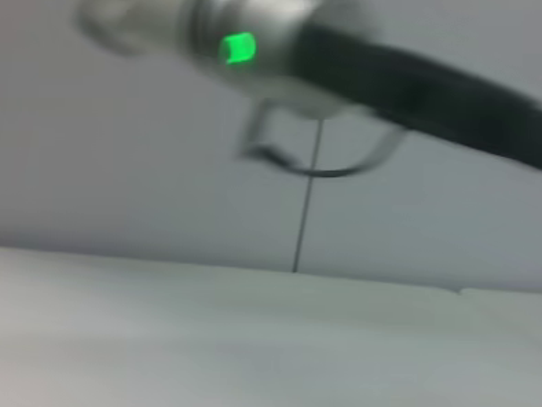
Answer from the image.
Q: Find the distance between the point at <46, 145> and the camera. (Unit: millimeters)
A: 829
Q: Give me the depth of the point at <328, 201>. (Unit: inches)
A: 36.2
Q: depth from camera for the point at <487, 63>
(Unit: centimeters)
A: 91.3
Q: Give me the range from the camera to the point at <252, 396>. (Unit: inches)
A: 22.9
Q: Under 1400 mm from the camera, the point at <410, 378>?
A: Yep.
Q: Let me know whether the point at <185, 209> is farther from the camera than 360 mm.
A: Yep.
